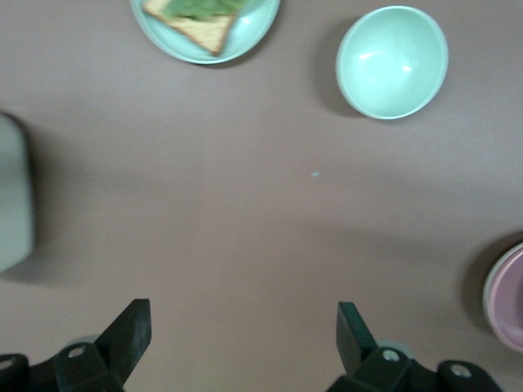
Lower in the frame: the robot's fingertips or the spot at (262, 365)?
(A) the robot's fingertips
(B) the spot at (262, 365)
B
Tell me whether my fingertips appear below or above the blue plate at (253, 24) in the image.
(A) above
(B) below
B
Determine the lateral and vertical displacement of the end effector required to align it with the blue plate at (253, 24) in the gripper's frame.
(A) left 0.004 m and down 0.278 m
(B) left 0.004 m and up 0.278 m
B
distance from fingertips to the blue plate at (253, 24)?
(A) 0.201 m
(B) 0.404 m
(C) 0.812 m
B
